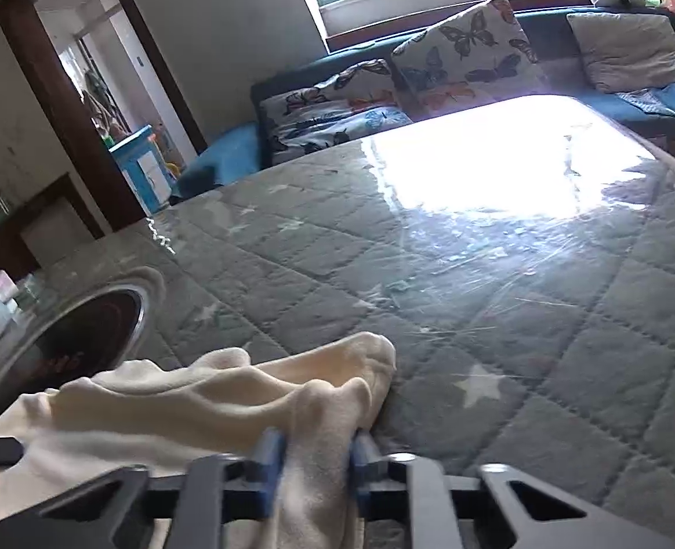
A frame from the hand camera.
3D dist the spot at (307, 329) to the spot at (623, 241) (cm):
19.7
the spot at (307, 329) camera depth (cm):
24.8
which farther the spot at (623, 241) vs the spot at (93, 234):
spot at (93, 234)
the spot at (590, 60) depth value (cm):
149.7
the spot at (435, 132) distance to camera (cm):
47.6
